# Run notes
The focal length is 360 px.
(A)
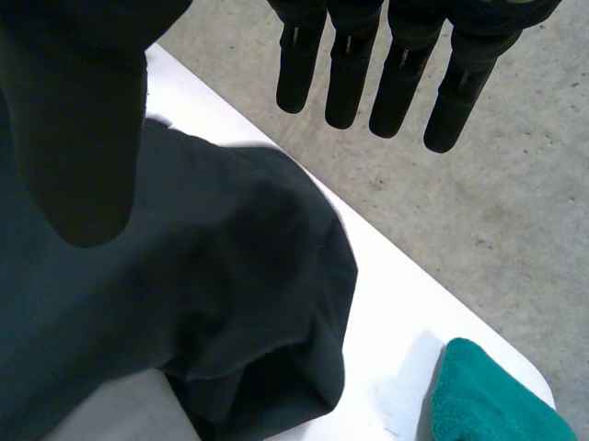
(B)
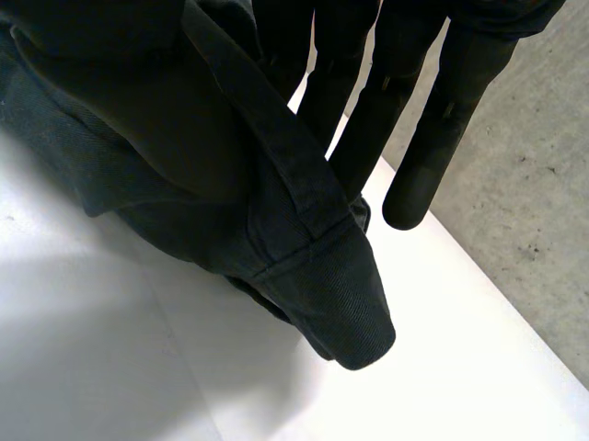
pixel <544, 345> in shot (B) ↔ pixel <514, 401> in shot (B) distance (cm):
25
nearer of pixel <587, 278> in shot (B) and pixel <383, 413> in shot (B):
pixel <383, 413> in shot (B)
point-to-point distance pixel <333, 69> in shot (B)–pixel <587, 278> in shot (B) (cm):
53
